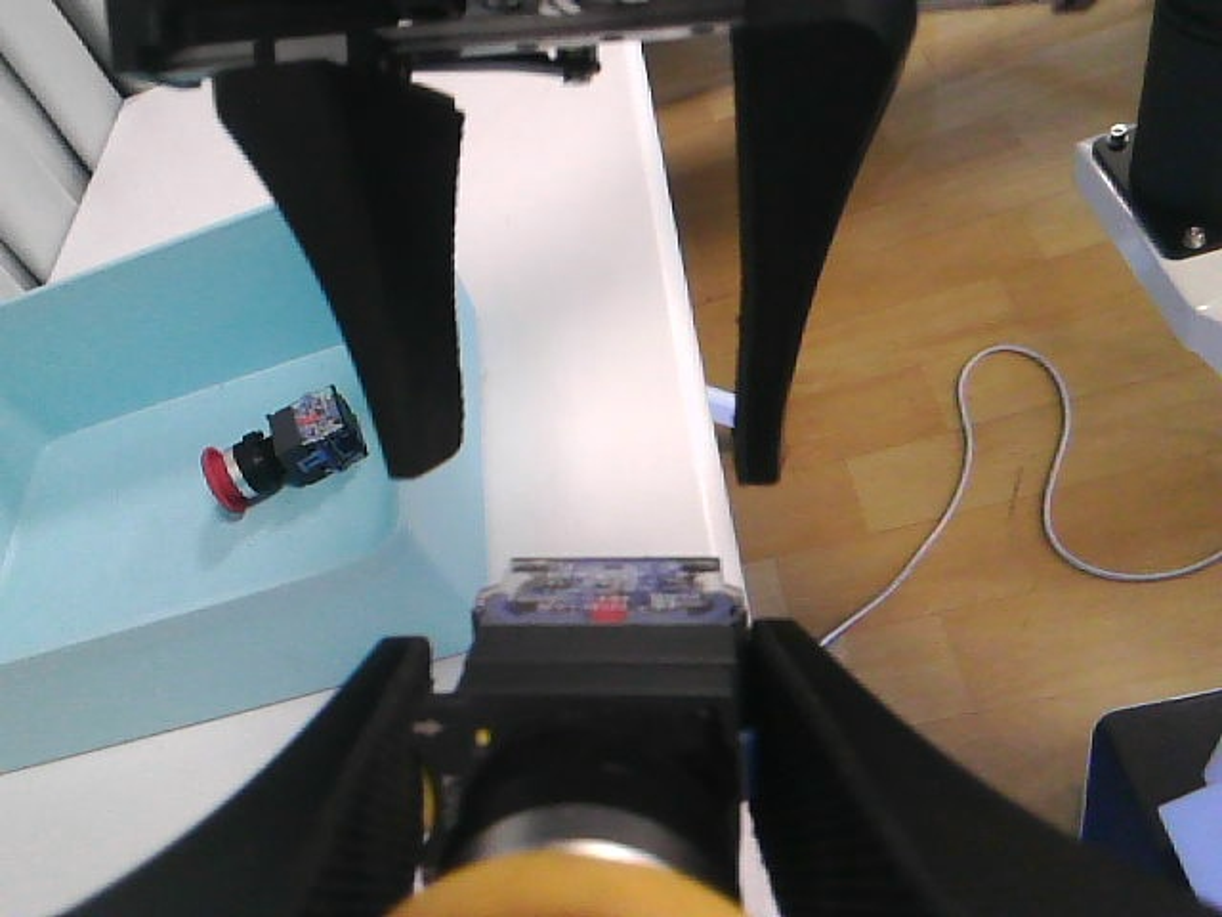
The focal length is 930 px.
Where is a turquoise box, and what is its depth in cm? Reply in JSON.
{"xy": [354, 574], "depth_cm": 33.3}
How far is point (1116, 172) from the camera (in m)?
0.422
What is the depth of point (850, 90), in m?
0.126
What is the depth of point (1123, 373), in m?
1.230
